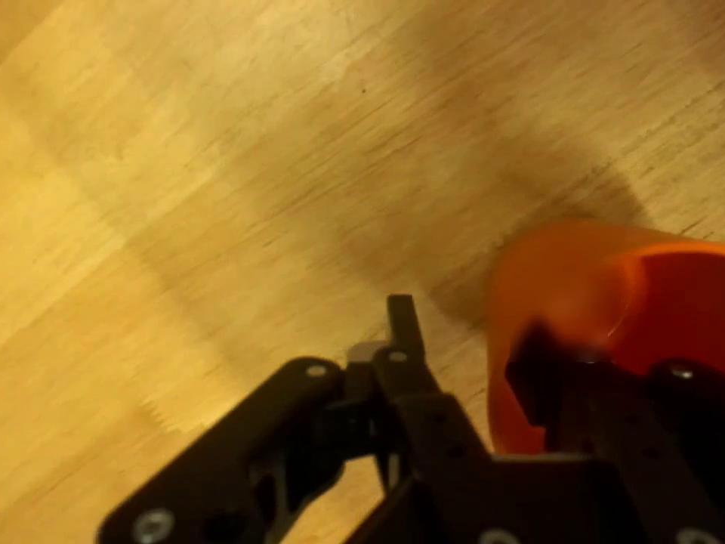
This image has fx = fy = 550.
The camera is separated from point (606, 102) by 187 mm.
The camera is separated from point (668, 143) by 189 mm.
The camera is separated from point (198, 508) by 82 mm.
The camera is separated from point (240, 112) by 199 mm.
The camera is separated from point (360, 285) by 214 mm.
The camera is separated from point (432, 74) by 189 mm.
